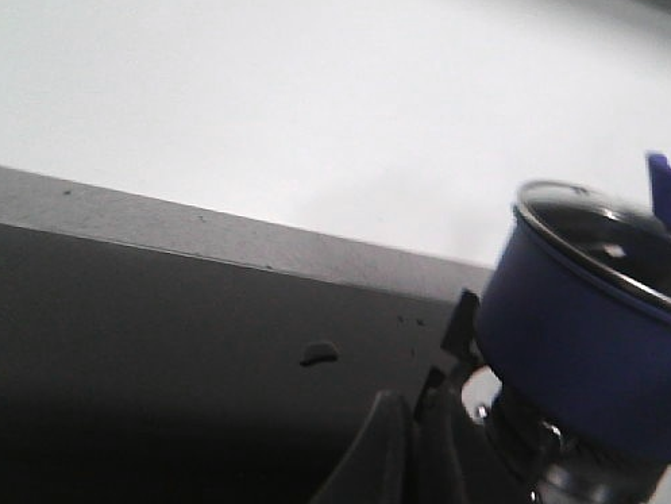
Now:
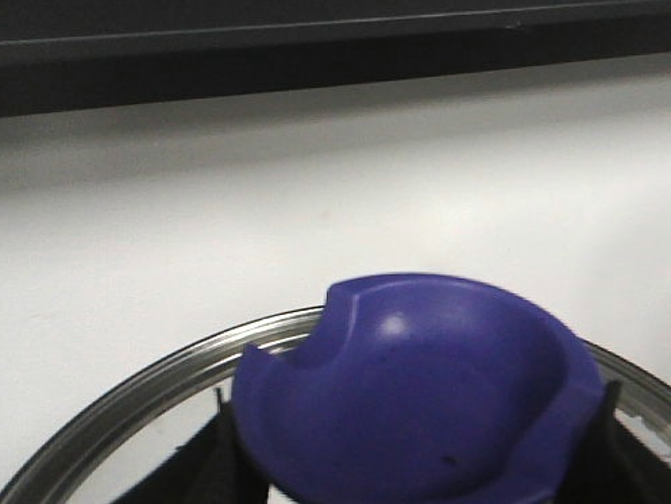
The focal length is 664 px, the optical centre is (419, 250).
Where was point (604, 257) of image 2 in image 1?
[527, 88]
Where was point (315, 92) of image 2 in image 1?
out of view
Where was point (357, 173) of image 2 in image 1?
out of view
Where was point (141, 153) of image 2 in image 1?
out of view
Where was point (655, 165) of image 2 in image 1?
[580, 36]
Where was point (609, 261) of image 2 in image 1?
[530, 93]
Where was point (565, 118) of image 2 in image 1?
out of view
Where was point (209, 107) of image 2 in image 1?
out of view
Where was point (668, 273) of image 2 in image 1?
[567, 125]
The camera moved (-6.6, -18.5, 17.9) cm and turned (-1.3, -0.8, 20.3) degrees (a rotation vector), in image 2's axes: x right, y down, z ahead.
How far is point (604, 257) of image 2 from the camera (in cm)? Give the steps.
In image 1: (527, 88)
Lens distortion: small
Corrected for the turn = (527, 88) rotated by (1.3, 0.8, -20.3) degrees = (471, 43)
Disparity in y = 43 − 257 = -214 px
Pixels from centre = 43 − 250 = -207 px
Depth = (focal length × move down − pixels from centre × move ahead) ÷ disparity = (664 × (-18.5) − (-207) × 17.9) ÷ (-214) = (-12284 − (-3705.3)) ÷ (-214) = -8578.7 ÷ (-214) = 40.1 cm
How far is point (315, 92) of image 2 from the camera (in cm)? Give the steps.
In image 1: out of view, so can't triangulate
Depth by eye ≈ 30.3 cm
